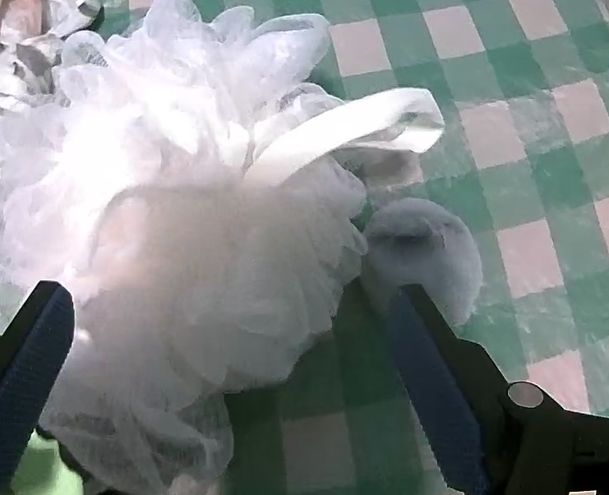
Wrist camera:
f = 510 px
estimated 3D distance, the grey fluffy ball seen at 425,263 to the spot at 487,113 (millimetres): 111
farther from lens, the grey fluffy ball seen at 425,263 or the spot at 117,375: grey fluffy ball seen at 425,263
the spot at 295,2 or the spot at 45,450 nearer camera: spot at 45,450
Euclidean the spot at 304,26–the spot at 117,375 (millimetres): 141
depth reading for the spot at 408,479 (millimetres): 210
farthest of the spot at 304,26 and the spot at 135,429: spot at 304,26
dist the spot at 408,479 to the spot at 135,429 (millimetres): 130
viewer distance to the spot at 487,113 (millimetres): 264
